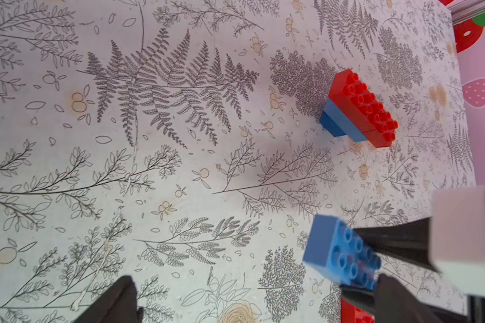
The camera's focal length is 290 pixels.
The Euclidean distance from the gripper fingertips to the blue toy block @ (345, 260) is eleven centimetres.
